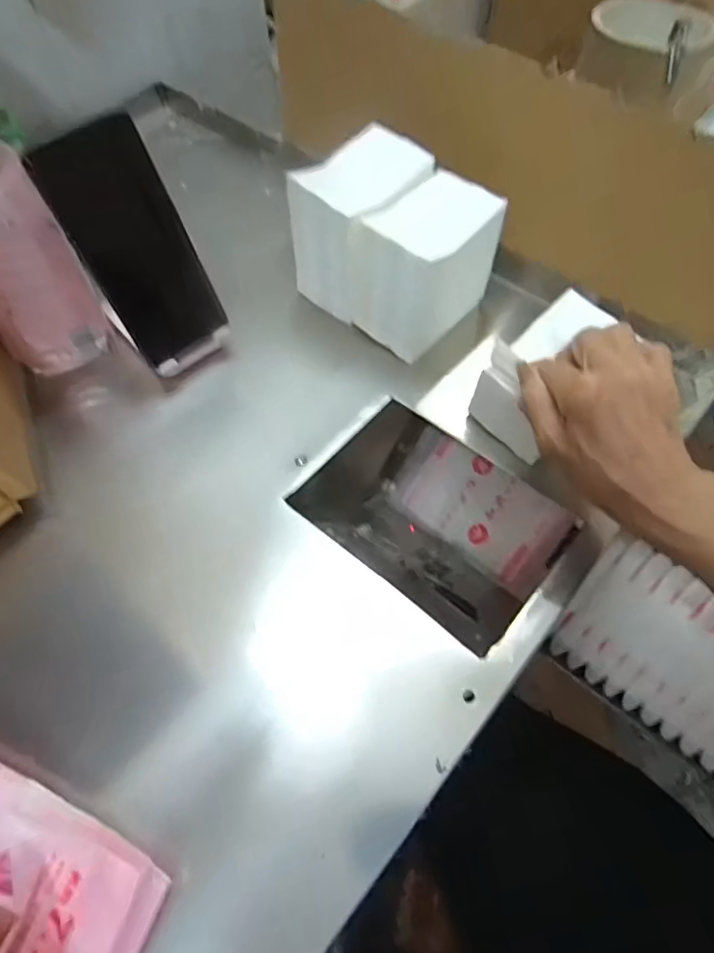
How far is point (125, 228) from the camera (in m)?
0.393
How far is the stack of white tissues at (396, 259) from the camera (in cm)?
45.5
